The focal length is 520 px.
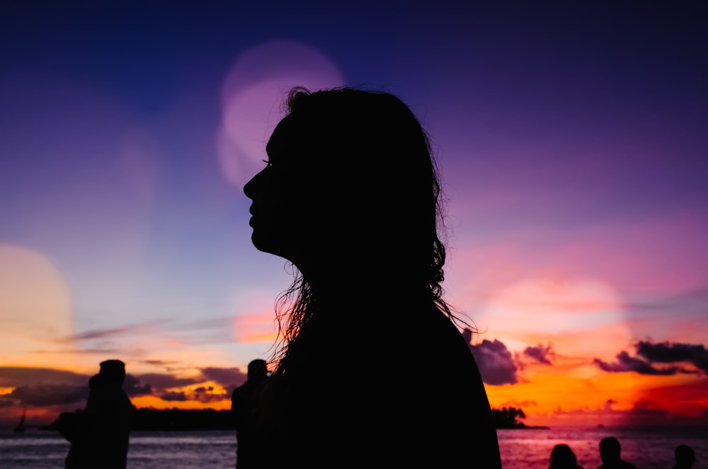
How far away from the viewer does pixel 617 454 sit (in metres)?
8.38

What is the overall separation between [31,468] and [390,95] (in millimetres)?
67693

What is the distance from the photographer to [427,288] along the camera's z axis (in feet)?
4.27

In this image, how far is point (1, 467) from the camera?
55.9 metres

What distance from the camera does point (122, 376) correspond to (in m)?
7.12

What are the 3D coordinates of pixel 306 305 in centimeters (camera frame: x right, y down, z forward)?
(-14, 22, 156)

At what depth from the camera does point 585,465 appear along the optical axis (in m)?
73.7

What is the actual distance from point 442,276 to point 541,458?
81.3 metres

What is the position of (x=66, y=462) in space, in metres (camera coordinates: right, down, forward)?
(-3.82, 3.03, 6.87)

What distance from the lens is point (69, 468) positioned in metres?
6.66

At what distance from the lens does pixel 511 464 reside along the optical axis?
6097 centimetres

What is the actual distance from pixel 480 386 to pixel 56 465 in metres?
71.2

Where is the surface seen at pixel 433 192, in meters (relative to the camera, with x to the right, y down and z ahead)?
(0.21, -0.11, 1.40)

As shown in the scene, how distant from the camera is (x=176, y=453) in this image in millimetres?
79938

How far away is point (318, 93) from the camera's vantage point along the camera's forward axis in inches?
54.9
